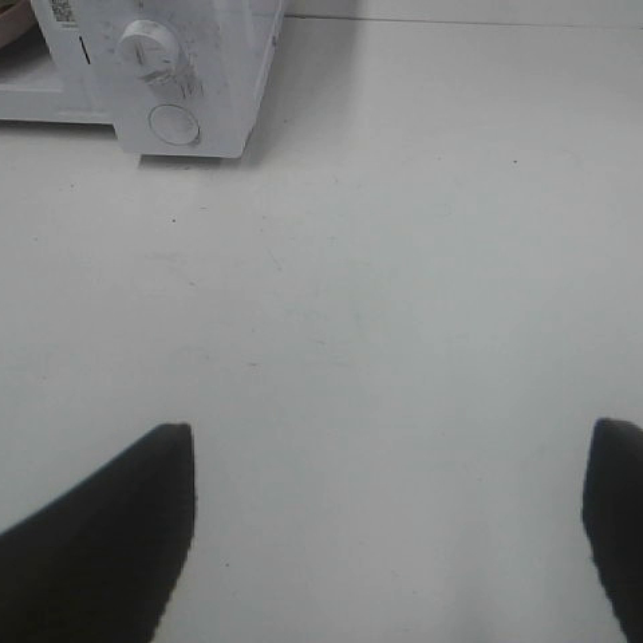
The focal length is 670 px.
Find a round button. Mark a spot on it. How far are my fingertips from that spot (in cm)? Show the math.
Where the fingertips would meet: pixel (392, 468), depth ~ 12.0 cm
Round button: pixel (174, 126), depth ~ 49.8 cm
Forward = object depth - fingertip depth = 49.8 - 12.0 = 37.8 cm
Right of the fingertips ~ -16.0 cm
Down from the fingertips ~ -15.6 cm
Total distance = sqrt(forward**2 + right**2 + down**2) = sqrt(37.8**2 + (-16.0)**2 + (-15.6)**2) = 43.9 cm
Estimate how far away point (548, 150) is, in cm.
56.5
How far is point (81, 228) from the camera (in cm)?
49.2
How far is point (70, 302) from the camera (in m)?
0.448
